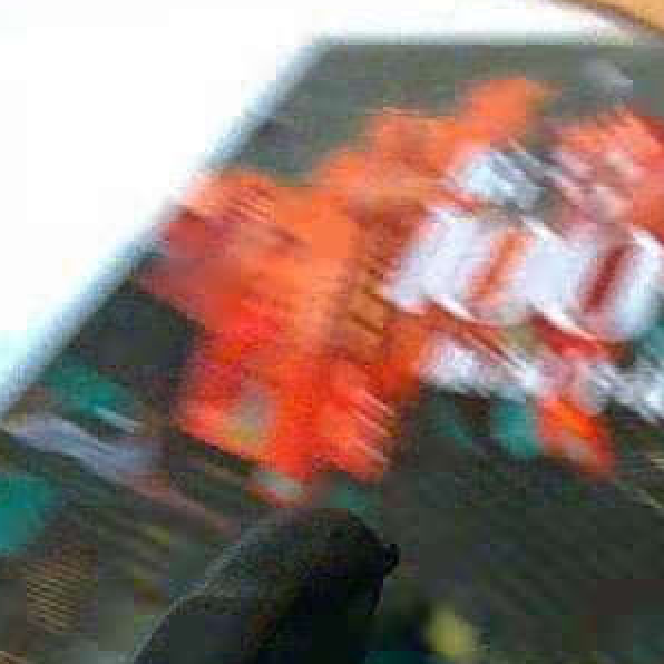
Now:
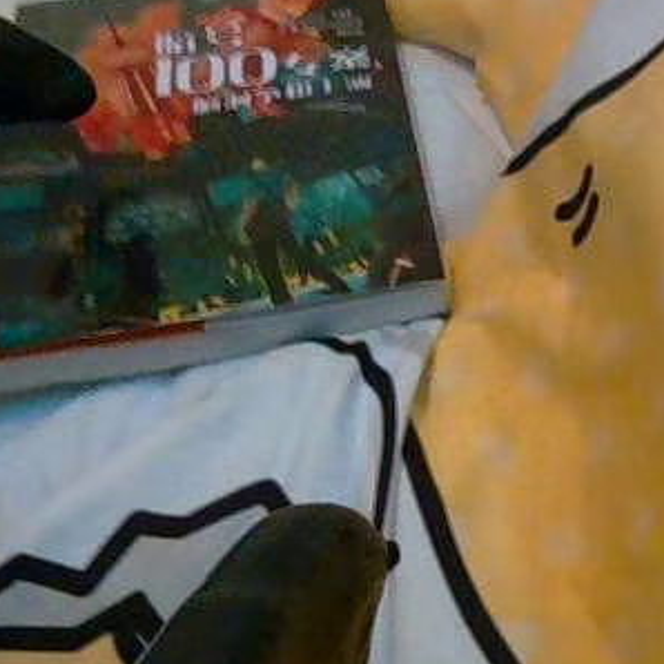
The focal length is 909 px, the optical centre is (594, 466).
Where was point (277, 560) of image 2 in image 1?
on the gripper
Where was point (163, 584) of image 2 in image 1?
out of view
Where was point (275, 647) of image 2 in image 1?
on the gripper
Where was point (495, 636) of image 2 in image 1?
out of view
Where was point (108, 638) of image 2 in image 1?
out of view
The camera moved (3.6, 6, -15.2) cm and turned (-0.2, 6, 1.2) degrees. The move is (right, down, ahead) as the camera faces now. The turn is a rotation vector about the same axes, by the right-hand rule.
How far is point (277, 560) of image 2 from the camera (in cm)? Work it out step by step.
Same point in image 1: it moves with the camera, so can't triangulate
Depth ≈ 8.2 cm
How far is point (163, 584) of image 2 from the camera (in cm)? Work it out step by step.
Same point in image 1: out of view, so can't triangulate
Depth ≈ 20.4 cm
